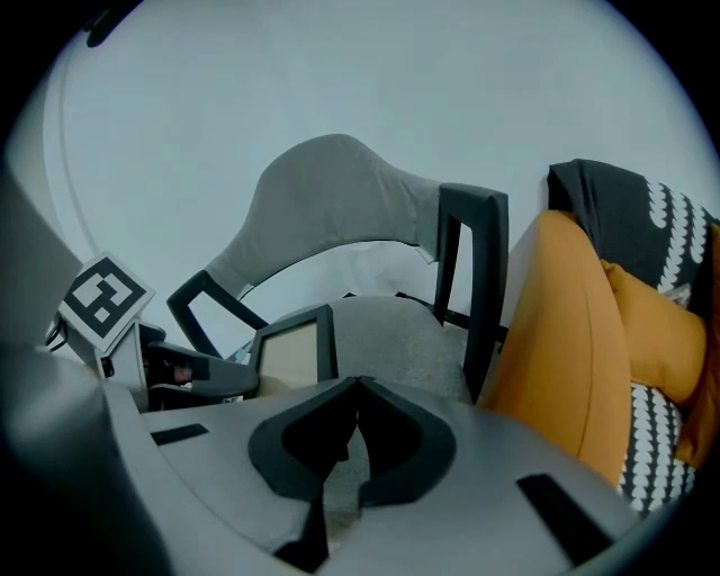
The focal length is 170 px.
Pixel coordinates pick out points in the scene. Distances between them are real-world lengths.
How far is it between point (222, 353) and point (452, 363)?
33.85 inches

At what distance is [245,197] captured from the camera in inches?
21.42

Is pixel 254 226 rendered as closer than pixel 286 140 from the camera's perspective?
Yes

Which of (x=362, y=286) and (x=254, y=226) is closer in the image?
(x=254, y=226)

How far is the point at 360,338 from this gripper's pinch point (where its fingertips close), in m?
0.172

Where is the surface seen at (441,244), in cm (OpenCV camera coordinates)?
(11.5, -6.7, 22.4)

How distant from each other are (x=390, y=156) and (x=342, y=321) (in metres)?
0.543

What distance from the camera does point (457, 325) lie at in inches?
24.50

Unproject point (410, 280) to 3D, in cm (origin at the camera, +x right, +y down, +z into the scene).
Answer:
(22.0, -4.9, 73.9)

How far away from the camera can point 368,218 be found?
1.155 ft

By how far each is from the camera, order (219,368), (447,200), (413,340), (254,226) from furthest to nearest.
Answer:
(254,226)
(413,340)
(447,200)
(219,368)

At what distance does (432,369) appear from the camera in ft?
0.645

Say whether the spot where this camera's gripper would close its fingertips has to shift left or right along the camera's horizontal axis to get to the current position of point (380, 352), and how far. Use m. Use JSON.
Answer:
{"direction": "right", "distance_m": 0.037}

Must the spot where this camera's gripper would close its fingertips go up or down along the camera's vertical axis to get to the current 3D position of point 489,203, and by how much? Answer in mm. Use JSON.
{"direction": "up", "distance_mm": 116}

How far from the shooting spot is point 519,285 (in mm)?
410

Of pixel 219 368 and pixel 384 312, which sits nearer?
pixel 219 368

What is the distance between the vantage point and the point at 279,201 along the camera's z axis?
1.201ft

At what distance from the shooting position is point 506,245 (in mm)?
103

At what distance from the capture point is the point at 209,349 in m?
0.283

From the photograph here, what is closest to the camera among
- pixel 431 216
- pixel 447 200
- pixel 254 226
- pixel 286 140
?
pixel 447 200

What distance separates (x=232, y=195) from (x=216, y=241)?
185 mm

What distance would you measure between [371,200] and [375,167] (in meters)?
0.067

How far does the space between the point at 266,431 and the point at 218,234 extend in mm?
737

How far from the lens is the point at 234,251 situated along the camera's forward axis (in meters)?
0.349

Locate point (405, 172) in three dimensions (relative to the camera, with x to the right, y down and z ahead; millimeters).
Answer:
(77, -202, 251)

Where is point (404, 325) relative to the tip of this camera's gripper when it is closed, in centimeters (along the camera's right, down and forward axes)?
(7.9, 0.2, 16.6)

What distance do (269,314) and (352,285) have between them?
17.92 inches
